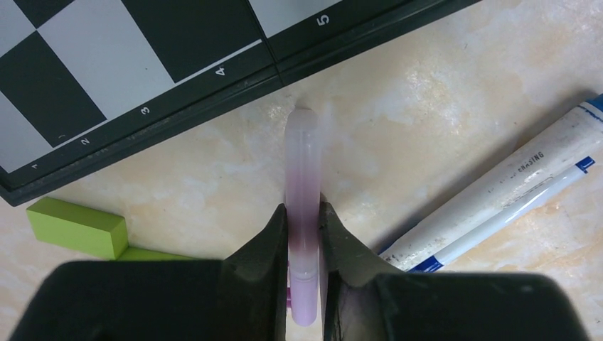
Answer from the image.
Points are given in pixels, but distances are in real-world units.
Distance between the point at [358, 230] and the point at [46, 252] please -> 215 millimeters
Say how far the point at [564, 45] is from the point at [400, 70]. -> 52 millimeters
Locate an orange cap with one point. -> not in view
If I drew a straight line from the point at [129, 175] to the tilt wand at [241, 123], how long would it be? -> no tilt wand in view
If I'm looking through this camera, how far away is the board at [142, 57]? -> 103 millimeters
